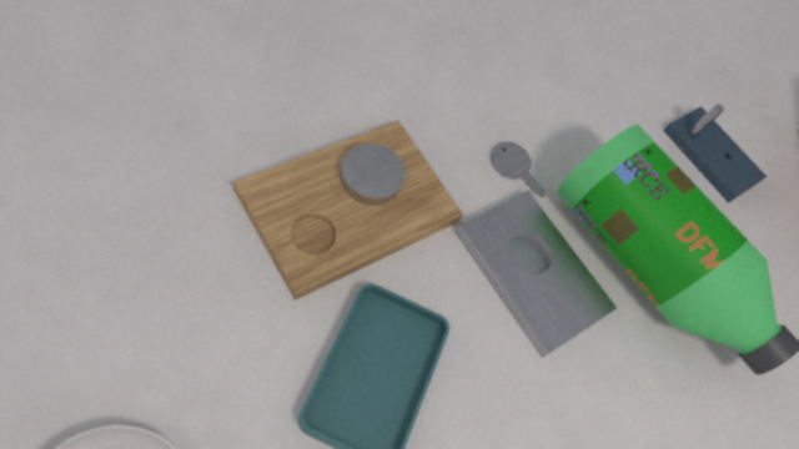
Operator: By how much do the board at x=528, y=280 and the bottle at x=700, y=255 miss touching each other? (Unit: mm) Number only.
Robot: 14
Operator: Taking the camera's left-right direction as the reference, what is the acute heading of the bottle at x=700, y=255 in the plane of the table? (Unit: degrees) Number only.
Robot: 53
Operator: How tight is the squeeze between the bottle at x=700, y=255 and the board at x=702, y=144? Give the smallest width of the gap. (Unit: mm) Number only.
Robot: 67
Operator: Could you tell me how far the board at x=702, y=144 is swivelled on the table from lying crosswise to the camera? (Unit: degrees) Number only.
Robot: 56
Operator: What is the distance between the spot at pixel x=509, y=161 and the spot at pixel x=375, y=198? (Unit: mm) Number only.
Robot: 107
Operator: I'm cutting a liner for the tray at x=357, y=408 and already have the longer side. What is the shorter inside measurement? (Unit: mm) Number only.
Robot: 51
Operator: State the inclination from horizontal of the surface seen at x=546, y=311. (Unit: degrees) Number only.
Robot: 0
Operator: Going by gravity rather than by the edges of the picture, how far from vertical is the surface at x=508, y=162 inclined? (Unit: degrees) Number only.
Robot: 90
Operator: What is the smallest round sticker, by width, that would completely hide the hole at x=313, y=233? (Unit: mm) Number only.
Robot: 26
